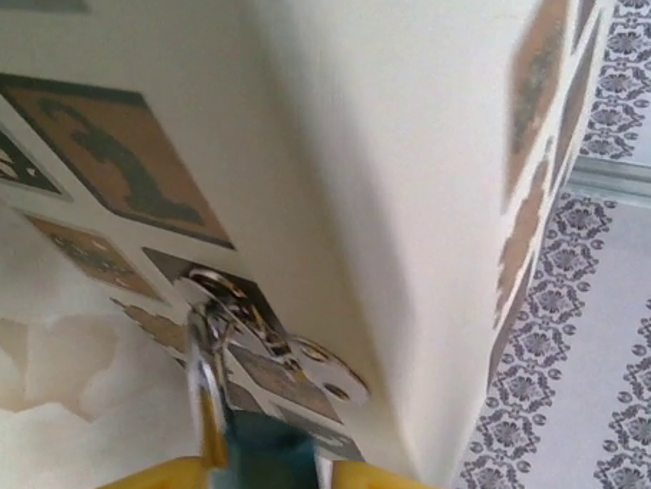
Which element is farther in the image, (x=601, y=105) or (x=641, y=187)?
(x=641, y=187)

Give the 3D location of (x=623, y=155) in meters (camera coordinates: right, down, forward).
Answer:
(0.372, -0.110, 0.757)

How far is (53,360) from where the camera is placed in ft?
0.422

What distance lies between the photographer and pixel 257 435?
9.1 cm

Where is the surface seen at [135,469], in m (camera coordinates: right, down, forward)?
(-0.059, 0.071, 0.167)

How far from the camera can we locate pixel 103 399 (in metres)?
0.147

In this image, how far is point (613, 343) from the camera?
0.710 m

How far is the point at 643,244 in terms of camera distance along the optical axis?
29.49 inches

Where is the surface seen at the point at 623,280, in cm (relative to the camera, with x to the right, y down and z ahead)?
(36.8, 4.6, 73.8)

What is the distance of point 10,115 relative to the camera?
2.95 inches

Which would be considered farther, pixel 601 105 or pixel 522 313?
pixel 522 313

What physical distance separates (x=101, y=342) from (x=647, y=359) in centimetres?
71.1

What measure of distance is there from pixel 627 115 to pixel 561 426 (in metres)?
0.368

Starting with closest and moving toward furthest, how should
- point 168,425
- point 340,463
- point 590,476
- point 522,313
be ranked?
point 340,463 → point 168,425 → point 590,476 → point 522,313

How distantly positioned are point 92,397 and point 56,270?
0.041 metres

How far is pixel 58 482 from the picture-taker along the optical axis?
13.8 centimetres

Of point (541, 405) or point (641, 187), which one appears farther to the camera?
point (641, 187)

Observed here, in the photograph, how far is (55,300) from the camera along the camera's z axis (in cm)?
12.5

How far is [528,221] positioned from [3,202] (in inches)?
5.02

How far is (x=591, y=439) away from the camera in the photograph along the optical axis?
26.46 inches

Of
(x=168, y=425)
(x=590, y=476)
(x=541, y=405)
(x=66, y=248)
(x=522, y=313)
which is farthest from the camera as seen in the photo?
(x=522, y=313)

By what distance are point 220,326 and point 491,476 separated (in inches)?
26.55

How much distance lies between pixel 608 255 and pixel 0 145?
78.6 cm
